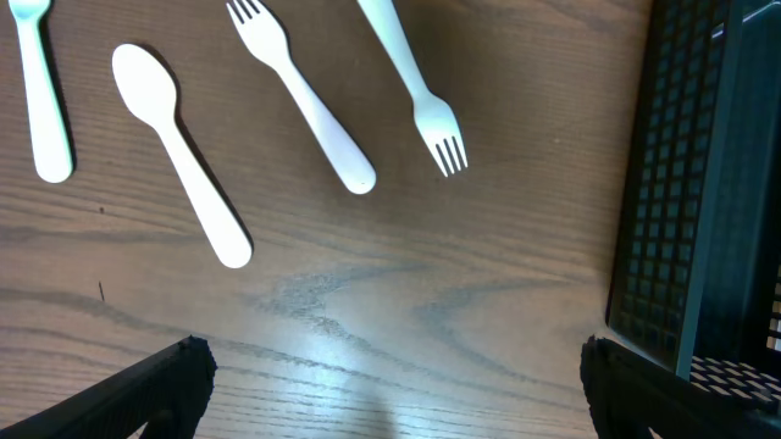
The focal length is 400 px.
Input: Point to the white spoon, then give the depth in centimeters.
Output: [184, 160], 26 centimetres
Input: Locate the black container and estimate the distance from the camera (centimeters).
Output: [683, 183], 22 centimetres
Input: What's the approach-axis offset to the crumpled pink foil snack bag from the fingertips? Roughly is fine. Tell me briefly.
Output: I don't see the crumpled pink foil snack bag anywhere in the frame.
